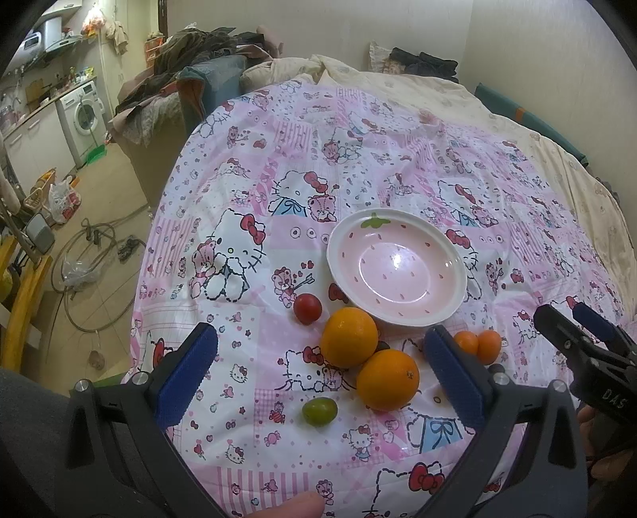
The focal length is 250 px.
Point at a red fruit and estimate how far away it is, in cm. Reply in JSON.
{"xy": [308, 308], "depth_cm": 25.8}
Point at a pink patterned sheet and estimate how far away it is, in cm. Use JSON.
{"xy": [259, 187], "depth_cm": 38.1}
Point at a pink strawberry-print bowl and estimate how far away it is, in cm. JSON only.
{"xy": [394, 265], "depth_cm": 33.7}
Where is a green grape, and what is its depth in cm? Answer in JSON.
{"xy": [319, 411], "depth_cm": 18.5}
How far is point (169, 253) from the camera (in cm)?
31.8
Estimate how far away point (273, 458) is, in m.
0.16
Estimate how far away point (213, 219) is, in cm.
32.2
